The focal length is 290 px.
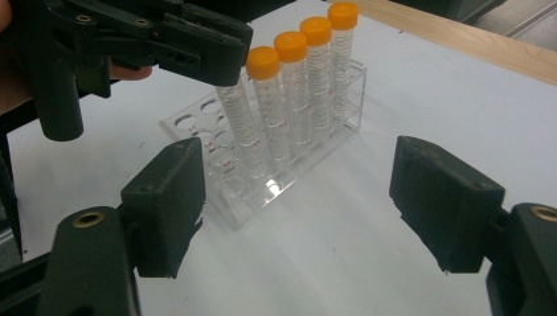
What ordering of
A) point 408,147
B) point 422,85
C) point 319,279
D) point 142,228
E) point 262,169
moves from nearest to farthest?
point 142,228
point 408,147
point 319,279
point 262,169
point 422,85

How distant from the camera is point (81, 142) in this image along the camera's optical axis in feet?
1.077

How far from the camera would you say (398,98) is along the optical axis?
309mm

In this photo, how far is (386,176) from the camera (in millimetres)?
249

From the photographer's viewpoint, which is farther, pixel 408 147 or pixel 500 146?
pixel 500 146

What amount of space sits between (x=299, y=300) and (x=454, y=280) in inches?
4.07

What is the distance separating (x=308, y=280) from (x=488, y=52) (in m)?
0.379

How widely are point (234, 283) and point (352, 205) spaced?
10.9 cm

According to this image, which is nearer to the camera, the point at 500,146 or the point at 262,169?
the point at 262,169

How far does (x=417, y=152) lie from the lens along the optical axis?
87mm

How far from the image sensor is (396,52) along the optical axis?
0.365 m

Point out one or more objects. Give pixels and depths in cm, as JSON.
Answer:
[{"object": "rack", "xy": [197, 126], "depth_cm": 21.8}]

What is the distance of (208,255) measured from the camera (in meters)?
0.223

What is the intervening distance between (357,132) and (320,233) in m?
0.113

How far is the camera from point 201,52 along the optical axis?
0.448 feet

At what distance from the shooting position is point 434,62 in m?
0.340

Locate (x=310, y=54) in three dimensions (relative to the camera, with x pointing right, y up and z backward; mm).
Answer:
(22, 71, -198)

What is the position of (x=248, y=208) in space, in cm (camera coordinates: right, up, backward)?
(-2.6, -4.3, -24.3)
